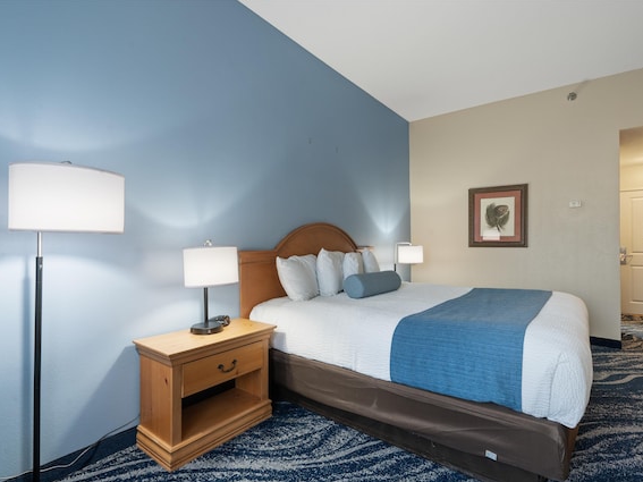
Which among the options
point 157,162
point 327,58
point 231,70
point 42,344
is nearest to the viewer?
point 42,344

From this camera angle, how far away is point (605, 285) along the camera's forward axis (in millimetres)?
3761

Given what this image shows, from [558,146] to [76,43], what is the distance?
4659 mm

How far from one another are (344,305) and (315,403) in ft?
2.28

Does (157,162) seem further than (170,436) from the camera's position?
Yes

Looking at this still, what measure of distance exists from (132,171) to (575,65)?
14.0ft

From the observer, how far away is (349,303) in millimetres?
2434

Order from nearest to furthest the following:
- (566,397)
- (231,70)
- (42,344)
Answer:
(566,397) → (42,344) → (231,70)

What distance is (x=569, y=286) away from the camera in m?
3.98

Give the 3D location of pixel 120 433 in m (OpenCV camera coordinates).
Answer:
(-1.12, 1.08, 1.92)

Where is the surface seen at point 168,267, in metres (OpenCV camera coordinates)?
(-0.97, 0.17, 2.17)

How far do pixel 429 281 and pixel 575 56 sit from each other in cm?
306

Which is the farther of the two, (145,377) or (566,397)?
(145,377)

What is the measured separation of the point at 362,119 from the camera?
4.13 metres

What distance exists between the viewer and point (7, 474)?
155 cm

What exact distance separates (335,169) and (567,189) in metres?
2.76

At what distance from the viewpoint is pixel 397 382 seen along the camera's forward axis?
1861mm

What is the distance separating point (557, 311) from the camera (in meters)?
2.08

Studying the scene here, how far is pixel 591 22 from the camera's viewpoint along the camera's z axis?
9.30ft

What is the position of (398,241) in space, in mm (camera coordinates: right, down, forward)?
(1104, 1, 4877)

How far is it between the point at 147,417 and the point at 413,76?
12.8ft

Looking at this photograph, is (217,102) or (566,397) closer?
(566,397)

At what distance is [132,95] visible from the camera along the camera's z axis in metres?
2.02
